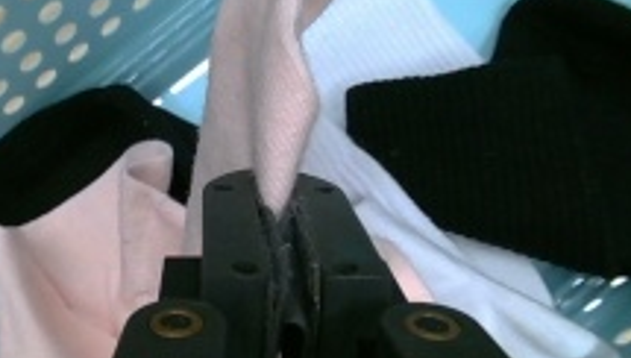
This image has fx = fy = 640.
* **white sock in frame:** yes
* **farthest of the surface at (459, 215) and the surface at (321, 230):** surface at (459, 215)
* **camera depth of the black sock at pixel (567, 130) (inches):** 8.3
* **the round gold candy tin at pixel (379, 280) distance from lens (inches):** can't see any round gold candy tin
